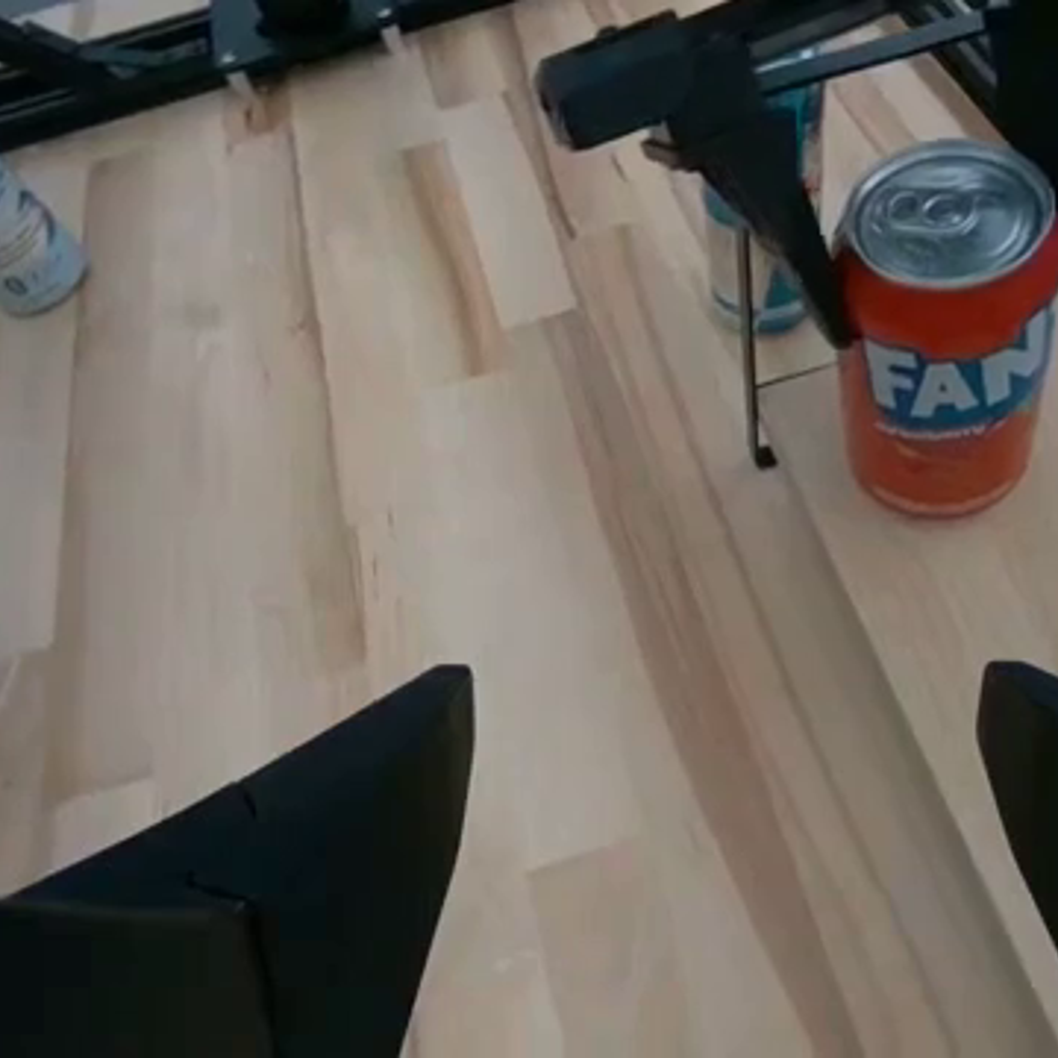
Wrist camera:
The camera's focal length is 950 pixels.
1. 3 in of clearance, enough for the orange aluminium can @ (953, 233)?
Yes
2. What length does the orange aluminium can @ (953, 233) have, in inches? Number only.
4.7
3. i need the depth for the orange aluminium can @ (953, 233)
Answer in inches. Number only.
10.0
